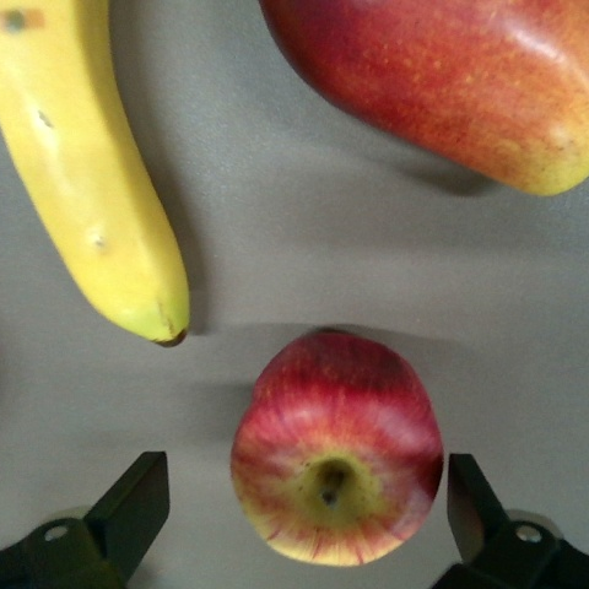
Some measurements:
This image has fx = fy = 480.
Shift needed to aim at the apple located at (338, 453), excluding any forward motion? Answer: right: 10 mm, up: 21 mm
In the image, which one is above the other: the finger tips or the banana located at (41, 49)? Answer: the banana located at (41, 49)
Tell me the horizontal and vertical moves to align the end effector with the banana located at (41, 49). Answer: left: 75 mm, up: 136 mm
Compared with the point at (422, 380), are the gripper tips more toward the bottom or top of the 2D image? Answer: bottom
